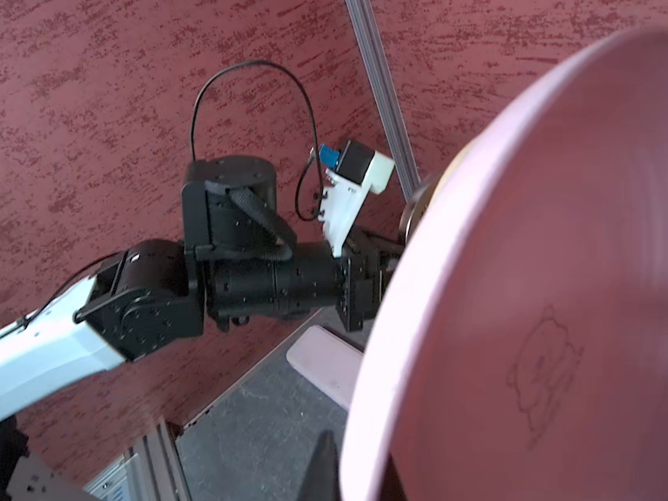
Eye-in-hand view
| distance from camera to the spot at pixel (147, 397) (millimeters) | 827 |
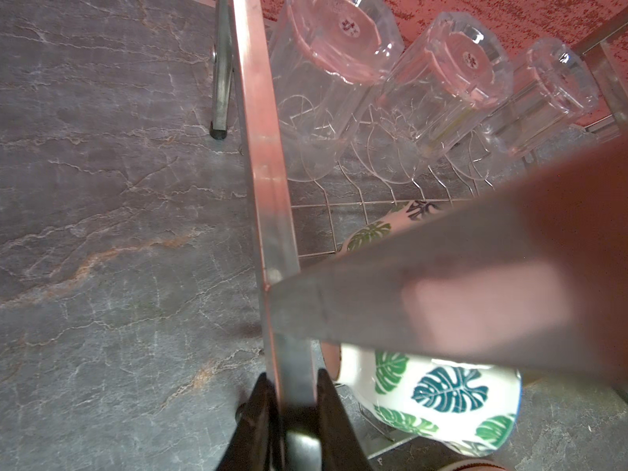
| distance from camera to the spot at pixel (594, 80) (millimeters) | 247 |
